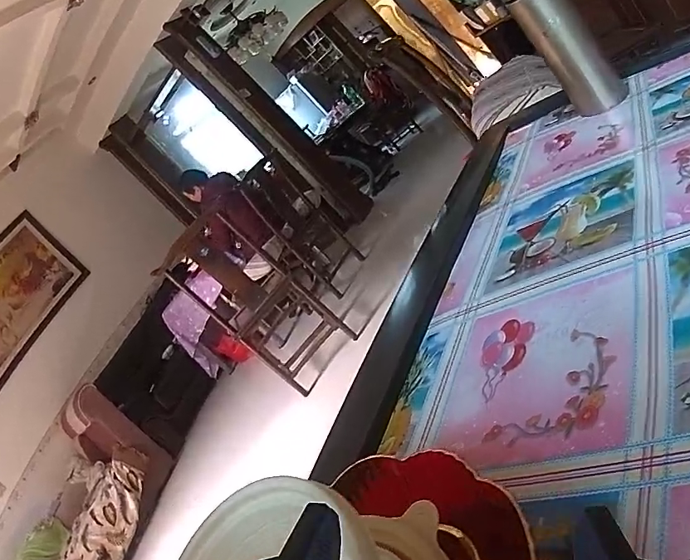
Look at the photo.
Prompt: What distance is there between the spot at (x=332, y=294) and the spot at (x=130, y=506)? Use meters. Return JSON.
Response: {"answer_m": 2.03}

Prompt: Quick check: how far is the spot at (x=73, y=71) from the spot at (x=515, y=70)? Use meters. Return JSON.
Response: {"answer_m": 3.94}

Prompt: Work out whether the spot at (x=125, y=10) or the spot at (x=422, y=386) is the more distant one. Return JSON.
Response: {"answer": "spot at (x=125, y=10)"}

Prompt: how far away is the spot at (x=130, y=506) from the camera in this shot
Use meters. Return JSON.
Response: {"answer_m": 3.09}

